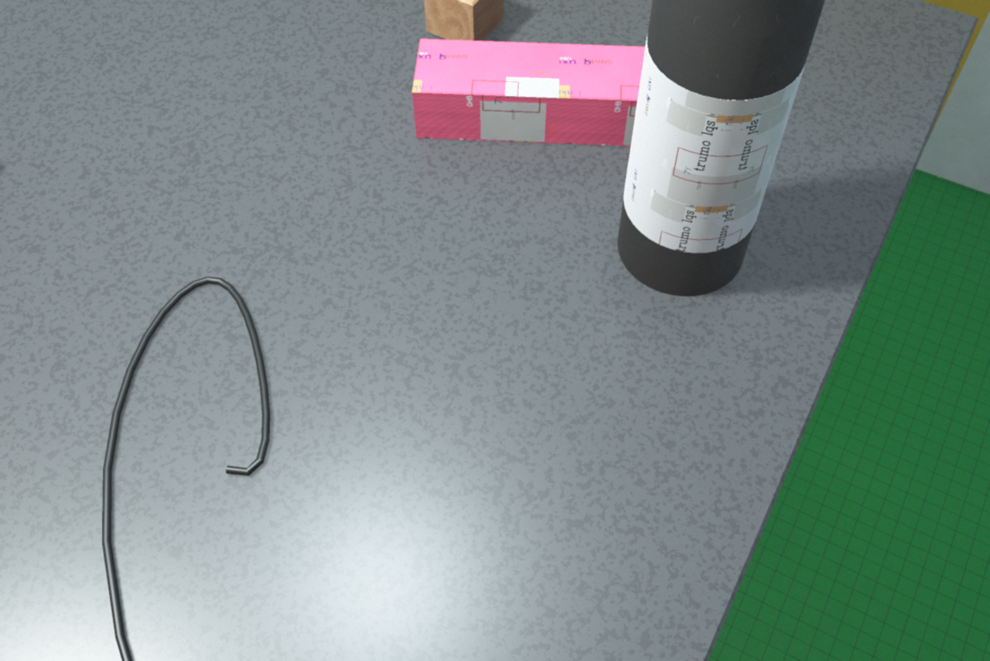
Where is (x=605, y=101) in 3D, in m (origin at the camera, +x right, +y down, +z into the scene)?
(0.069, -0.142, 0.625)

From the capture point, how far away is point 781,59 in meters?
0.448

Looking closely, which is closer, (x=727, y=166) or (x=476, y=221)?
(x=727, y=166)

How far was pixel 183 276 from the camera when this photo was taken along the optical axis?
59.6cm

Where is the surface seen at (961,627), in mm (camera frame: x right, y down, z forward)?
(646, 410, 1394)

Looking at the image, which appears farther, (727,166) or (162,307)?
(162,307)

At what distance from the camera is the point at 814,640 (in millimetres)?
1385

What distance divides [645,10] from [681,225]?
0.266 m

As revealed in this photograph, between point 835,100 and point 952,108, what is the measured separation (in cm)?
123.9

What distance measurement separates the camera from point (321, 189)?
2.084ft

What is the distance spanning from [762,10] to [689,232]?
0.460ft

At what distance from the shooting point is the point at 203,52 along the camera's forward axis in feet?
2.331

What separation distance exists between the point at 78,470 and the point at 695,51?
37.1cm

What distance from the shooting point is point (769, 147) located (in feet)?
1.640

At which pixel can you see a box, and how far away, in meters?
[527,92], 0.626 meters

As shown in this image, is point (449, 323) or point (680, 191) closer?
point (680, 191)

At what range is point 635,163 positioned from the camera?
0.536 metres

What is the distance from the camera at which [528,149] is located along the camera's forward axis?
65.4 centimetres
